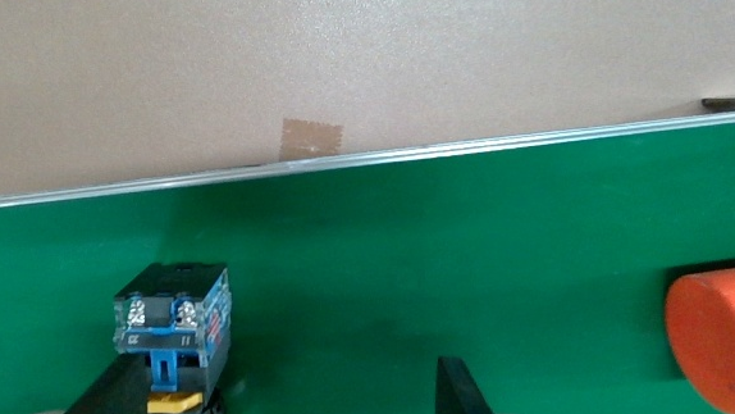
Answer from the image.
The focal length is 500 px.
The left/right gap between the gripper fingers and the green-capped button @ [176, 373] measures 0.039 metres left.
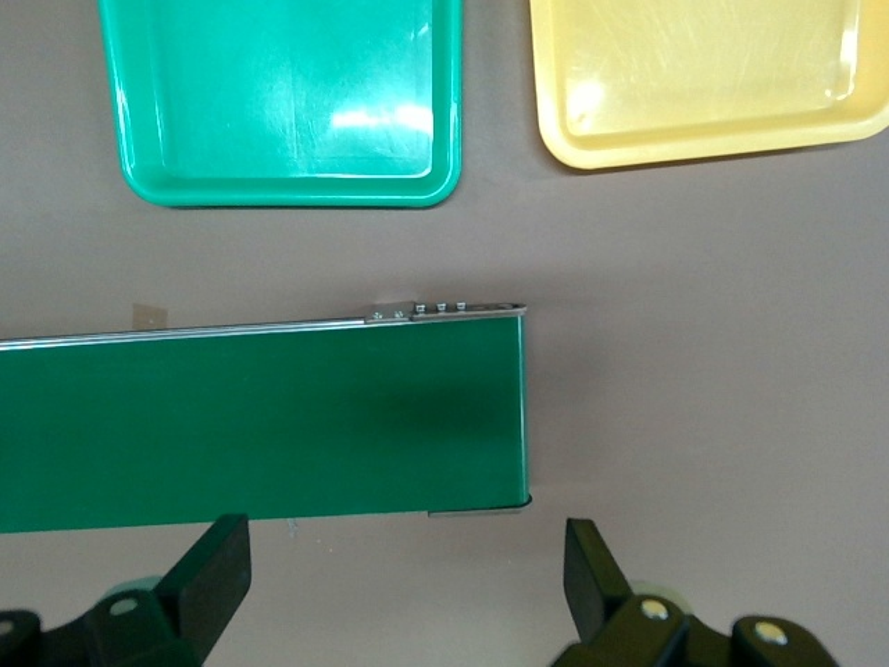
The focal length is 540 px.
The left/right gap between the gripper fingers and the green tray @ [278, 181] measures 0.119 metres left.
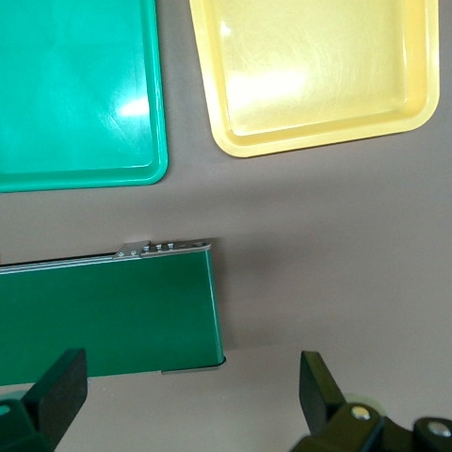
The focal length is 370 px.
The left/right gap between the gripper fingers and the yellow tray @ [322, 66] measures 0.135 metres right.
